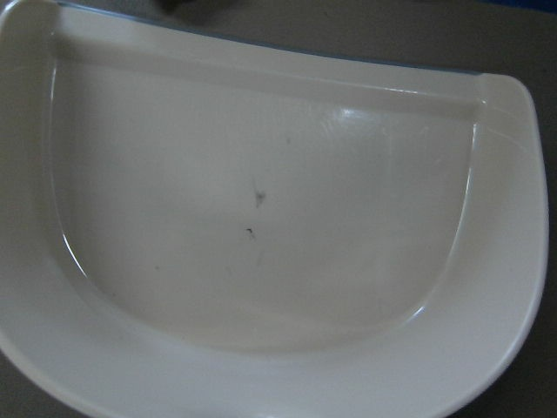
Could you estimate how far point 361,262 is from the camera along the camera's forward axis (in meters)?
0.197

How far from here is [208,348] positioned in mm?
178

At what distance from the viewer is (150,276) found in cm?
18.2

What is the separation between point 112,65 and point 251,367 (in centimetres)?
15.5

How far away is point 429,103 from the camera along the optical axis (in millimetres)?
216

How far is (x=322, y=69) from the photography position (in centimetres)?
21.1

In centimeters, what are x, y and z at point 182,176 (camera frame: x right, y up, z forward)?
(-4.6, 1.7, 19.1)

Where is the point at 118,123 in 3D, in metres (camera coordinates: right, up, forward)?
(-0.076, 0.042, 0.192)

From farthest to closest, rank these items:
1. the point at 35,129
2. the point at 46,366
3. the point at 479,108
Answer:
the point at 479,108, the point at 35,129, the point at 46,366

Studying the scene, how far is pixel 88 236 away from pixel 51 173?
0.111 feet

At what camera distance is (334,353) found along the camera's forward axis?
0.184 m

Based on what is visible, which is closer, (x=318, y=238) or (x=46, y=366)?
(x=46, y=366)

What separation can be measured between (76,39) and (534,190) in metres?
0.242

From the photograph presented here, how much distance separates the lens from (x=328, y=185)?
20.1cm

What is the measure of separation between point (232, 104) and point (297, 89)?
0.112 ft

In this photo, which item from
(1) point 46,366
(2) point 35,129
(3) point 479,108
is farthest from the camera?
(3) point 479,108

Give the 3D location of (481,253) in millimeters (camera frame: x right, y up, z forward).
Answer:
(101, -21, 201)

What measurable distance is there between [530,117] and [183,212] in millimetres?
192

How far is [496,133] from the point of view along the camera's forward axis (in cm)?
21.7

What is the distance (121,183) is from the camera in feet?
0.615

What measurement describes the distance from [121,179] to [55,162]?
0.031 metres

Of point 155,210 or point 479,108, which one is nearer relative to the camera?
point 155,210
